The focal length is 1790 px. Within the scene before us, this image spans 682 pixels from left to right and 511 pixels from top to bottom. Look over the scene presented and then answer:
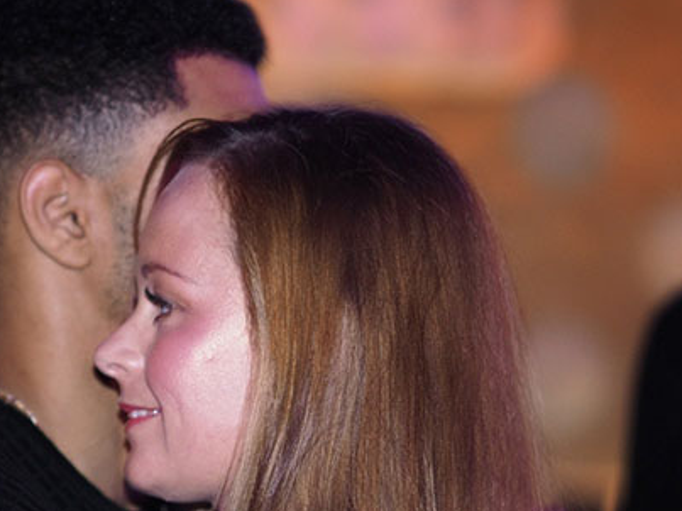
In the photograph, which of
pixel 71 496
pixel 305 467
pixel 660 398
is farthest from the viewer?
pixel 660 398

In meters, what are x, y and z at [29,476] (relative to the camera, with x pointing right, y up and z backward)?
(-0.29, -0.20, -1.64)

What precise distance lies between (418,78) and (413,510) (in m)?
5.01

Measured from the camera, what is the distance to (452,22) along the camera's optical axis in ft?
20.8

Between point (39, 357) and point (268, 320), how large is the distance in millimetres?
446

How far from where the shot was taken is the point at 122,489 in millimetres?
1808

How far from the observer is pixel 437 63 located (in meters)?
6.34

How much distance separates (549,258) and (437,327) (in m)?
4.91

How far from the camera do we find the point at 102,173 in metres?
1.77

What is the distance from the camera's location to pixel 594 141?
6288 mm

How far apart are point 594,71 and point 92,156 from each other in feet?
15.4

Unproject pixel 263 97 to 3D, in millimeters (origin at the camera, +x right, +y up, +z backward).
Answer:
(-81, 165, -1881)

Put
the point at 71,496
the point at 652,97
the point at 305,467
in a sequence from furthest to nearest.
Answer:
the point at 652,97, the point at 71,496, the point at 305,467

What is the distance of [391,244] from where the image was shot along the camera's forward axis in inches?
55.7

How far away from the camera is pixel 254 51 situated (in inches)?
76.2

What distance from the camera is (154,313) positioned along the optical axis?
1.53 metres

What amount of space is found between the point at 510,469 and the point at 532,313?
4.82 m

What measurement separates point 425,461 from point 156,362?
23 cm

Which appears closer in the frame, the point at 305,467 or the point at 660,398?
the point at 305,467

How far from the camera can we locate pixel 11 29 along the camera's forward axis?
5.97 ft

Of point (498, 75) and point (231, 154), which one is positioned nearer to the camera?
point (231, 154)

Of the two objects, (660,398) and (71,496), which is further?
(660,398)

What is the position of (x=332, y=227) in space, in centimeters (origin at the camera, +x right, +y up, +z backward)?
(-1, 2, -141)
